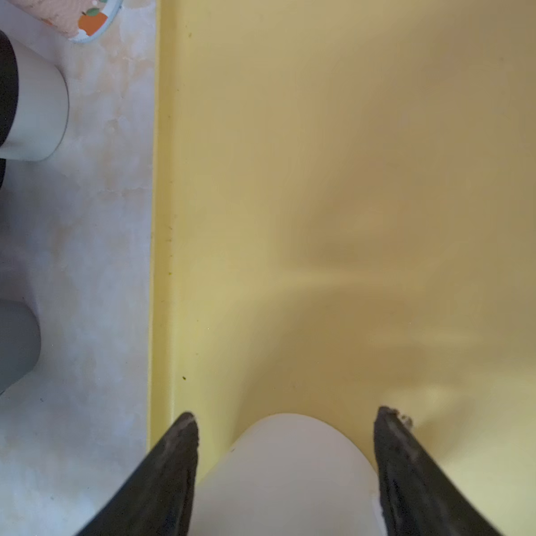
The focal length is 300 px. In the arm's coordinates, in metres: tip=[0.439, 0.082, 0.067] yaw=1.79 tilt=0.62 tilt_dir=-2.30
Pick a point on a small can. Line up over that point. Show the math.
Small can: pixel (81, 19)
Going straight down, the gripper lands at: (324, 370)
Gap right in the image ≈ -0.145 m
Gap up in the image ≈ 0.187 m
Image right, in the arm's axes = (cos(yaw), sin(yaw)) = (cos(1.79), sin(1.79)) = (-0.217, 0.976)
Image up, in the arm's axes = (-sin(yaw), cos(yaw)) = (-0.976, -0.217)
Move = gap right × image right + gap up × image up = -0.145 × (-0.217, 0.976) + 0.187 × (-0.976, -0.217) = (-0.151, -0.182) m
New position = tip + move = (0.439, 0.082) + (-0.151, -0.182) = (0.288, -0.100) m
Distance to move = √((-0.151)² + (-0.182)²) = 0.236 m
Lined up already (within 0.02 m)? 0.236 ≥ 0.02, so no
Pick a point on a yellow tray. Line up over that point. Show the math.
Yellow tray: pixel (441, 192)
Going straight down, the gripper lands at: (324, 370)
Gap right in the image ≈ 0.050 m
Gap up in the image ≈ 0.074 m
Image right, in the arm's axes = (cos(yaw), sin(yaw)) = (cos(1.79), sin(1.79)) = (-0.217, 0.976)
Image up, in the arm's axes = (-sin(yaw), cos(yaw)) = (-0.976, -0.217)
Move = gap right × image right + gap up × image up = 0.050 × (-0.217, 0.976) + 0.074 × (-0.976, -0.217) = (-0.083, 0.033) m
New position = tip + move = (0.439, 0.082) + (-0.083, 0.033) = (0.356, 0.115) m
Distance to move = √((-0.083)² + 0.033²) = 0.089 m
Lined up already (within 0.02 m)? 0.089 ≥ 0.02, so no
